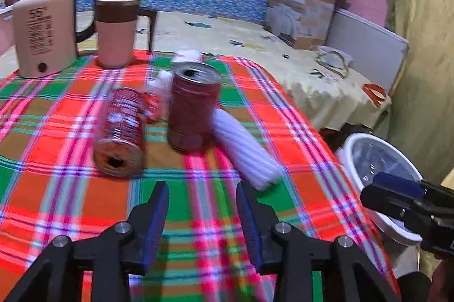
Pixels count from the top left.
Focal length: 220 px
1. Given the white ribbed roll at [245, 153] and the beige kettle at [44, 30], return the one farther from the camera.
beige kettle
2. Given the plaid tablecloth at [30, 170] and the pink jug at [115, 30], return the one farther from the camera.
pink jug
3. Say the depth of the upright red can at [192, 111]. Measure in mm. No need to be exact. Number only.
205
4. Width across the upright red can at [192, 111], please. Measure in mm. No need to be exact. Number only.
45
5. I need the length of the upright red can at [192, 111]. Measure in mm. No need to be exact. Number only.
98
